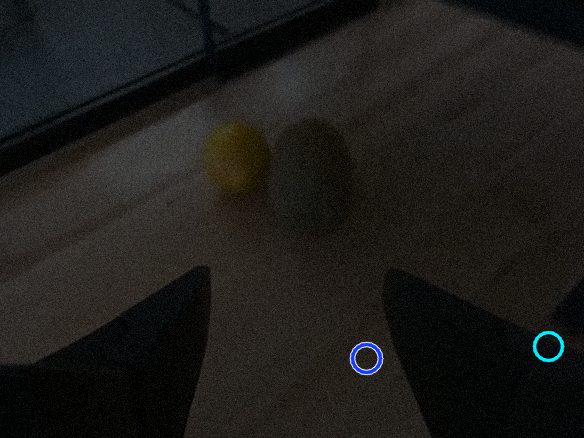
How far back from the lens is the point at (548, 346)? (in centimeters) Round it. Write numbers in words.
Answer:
seven centimetres
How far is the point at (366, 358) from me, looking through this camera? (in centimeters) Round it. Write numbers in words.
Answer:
twenty centimetres
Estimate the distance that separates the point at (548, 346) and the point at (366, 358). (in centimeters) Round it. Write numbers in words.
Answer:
fourteen centimetres
